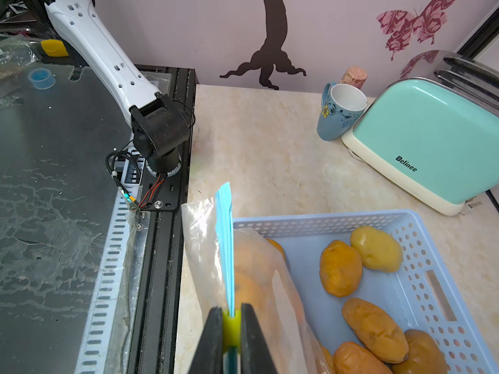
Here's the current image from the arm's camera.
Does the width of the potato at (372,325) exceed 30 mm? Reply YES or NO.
YES
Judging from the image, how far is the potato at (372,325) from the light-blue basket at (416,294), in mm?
127 mm
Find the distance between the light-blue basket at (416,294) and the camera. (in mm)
377 mm
